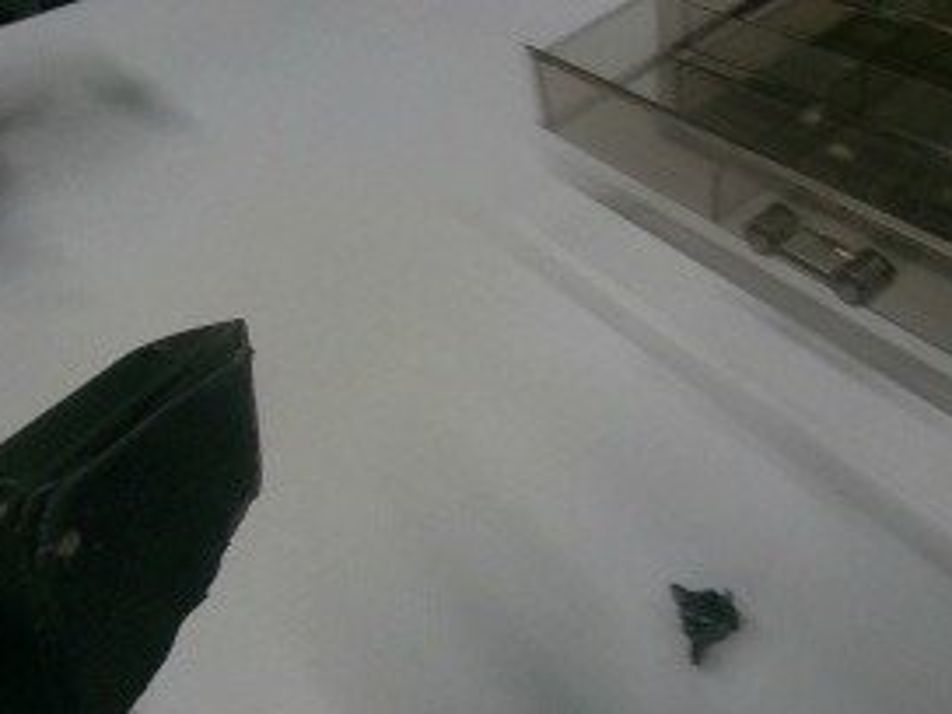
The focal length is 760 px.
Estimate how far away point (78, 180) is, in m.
0.334
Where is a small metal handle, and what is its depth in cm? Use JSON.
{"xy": [855, 271], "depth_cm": 16.8}
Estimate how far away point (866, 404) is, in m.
0.203
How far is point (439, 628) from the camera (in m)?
0.173
